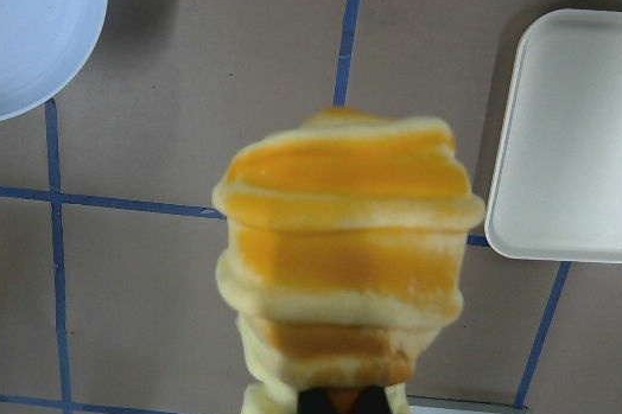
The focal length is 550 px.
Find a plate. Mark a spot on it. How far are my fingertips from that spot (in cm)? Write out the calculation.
Where the fingertips would meet: pixel (336, 393), depth ≈ 16.0 cm
Plate: pixel (582, 185), depth ≈ 49.4 cm
Forward = object depth - fingertip depth = 49.4 - 16.0 = 33.4 cm
Right of the fingertips ≈ 24.5 cm
Down from the fingertips ≈ -6.6 cm
Straight-line distance = √(forward² + right² + down²) = √(33.4² + 24.5² + (-6.6)²) = 41.9 cm
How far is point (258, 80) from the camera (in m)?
0.465
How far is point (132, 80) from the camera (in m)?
0.468
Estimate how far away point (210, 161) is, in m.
0.492
